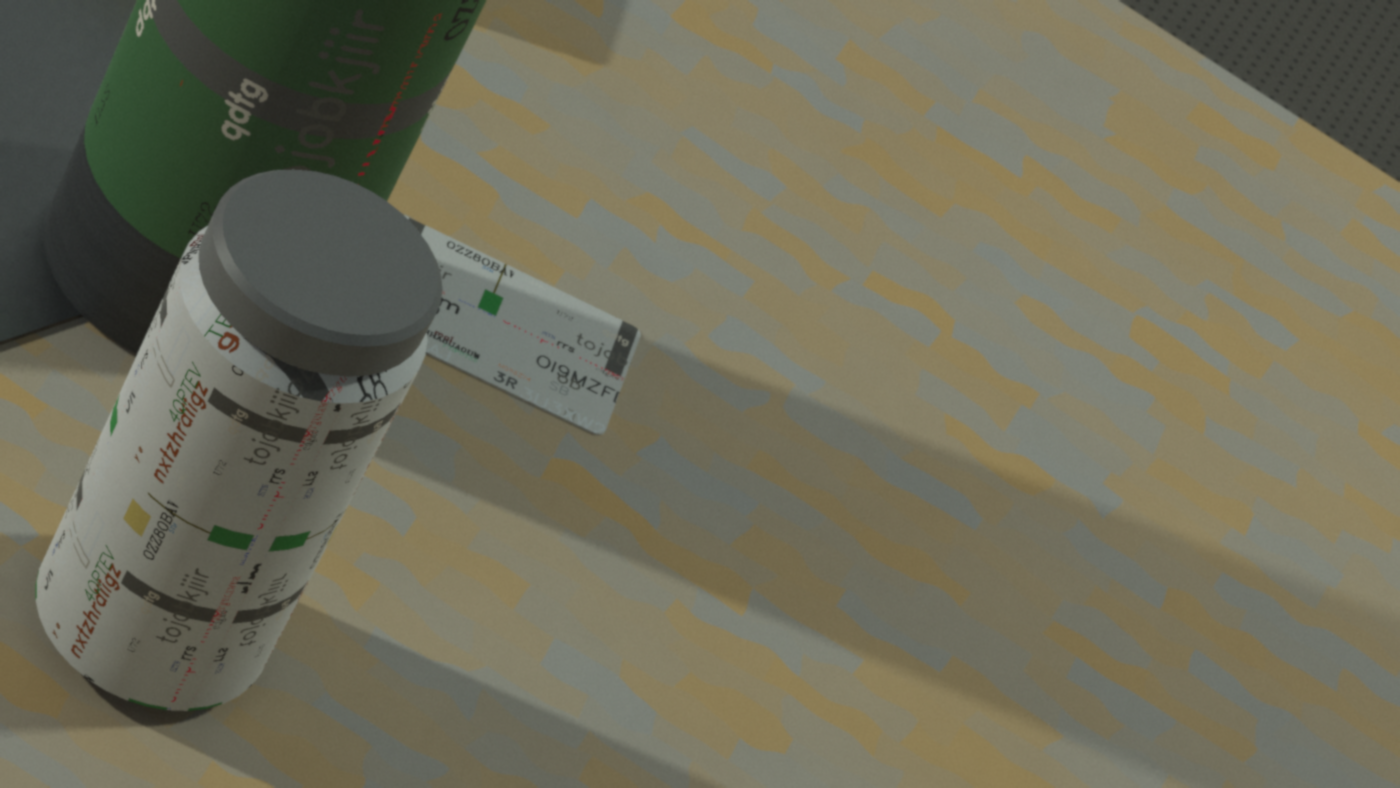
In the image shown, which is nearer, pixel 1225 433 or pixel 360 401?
pixel 360 401

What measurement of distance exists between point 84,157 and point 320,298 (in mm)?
192

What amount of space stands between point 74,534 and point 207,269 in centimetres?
10.2

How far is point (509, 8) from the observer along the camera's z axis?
56.24 inches

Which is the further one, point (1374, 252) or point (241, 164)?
point (1374, 252)

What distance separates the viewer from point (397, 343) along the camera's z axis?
106.9 centimetres

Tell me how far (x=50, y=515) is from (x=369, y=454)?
12.7 centimetres

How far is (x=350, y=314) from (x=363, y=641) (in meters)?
0.163

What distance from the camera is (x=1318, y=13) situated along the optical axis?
2996 millimetres

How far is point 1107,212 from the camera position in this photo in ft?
4.872

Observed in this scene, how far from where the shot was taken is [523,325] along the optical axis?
1.321m

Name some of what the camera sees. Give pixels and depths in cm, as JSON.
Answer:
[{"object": "card", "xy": [527, 336], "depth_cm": 131.8}]

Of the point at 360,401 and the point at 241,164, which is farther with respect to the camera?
the point at 241,164

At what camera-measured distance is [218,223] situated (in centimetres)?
107.1

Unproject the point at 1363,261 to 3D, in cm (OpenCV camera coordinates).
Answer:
(23.4, -4.7, 152.7)

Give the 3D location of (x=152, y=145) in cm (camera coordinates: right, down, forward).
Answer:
(-15.2, -6.9, 120.2)

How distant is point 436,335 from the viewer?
4.270ft

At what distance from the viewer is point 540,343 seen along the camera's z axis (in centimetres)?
131.8
